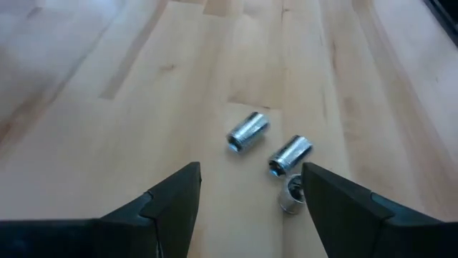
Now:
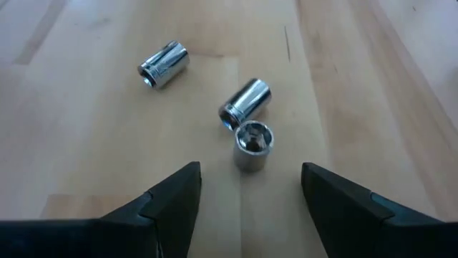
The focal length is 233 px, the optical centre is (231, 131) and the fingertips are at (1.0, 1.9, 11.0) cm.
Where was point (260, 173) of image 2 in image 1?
[298, 217]
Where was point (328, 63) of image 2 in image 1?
[358, 124]
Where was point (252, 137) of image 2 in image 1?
[295, 186]
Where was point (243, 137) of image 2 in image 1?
[290, 186]
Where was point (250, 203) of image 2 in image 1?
[289, 242]
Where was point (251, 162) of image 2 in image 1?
[293, 206]
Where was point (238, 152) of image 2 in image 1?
[284, 197]
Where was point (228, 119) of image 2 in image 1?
[275, 166]
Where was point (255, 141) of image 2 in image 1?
[297, 189]
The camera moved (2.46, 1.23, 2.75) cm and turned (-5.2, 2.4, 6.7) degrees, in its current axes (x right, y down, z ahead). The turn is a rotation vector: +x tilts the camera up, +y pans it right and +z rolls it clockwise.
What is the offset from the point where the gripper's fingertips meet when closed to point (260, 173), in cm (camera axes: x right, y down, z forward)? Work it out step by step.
Match in image 1: (298, 217)
Lens distortion: small
With the camera's turn undone = (298, 217) rotated by (5.2, -2.4, -6.7) degrees = (294, 185)
Disparity in x = 294 - 260 = 34 px
Pixels from centre = 294 - 231 = 63 px
Depth = (focal length * move right - pixels from centre * move ahead) / disparity = (233 * 2.46 - 63 * 2.75) / 34 = (573.18 - 173.25) / 34 = 399.93 / 34 = 11.8 cm
Right of the camera = (x - centre x) * depth / focal length = (260 - 231) * 11.8 / 233 = 1.5 cm
Down from the camera = (y - centre y) * depth / focal length = (173 - 131) * 11.8 / 233 = 2.1 cm
Offset = (right, down, depth) - fingertips = (1.5, 2.1, 11.8) - (1.0, 1.9, 11.0) = (0.5, 0.2, 0.8) cm
Between the fingers? maybe
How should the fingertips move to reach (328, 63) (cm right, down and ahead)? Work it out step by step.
Match in image 1: (358, 124)
Lens distortion: small
With the camera's turn undone = (358, 124) rotated by (5.2, -2.4, -6.7) degrees = (344, 89)
Disparity in y = 89 - 63 = 26 px
Pixels from centre = 89 - 131 = -42 px
Depth = (focal length * move down - pixels from centre * move ahead) / disparity = (233 * 1.23 - (-42) * 2.75) / 26 = (286.59 - (-115.5)) / 26 = 402.09 / 26 = 15.5 cm
Right of the camera = (x - centre x) * depth / focal length = (328 - 231) * 15.5 / 233 = 6.5 cm
Down from the camera = (y - centre y) * depth / focal length = (63 - 131) * 15.5 / 233 = -4.5 cm
Offset = (right, down, depth) - fingertips = (6.5, -4.5, 15.5) - (1.0, 1.9, 11.0) = (5.5, -6.4, 4.5) cm
Between the fingers? no
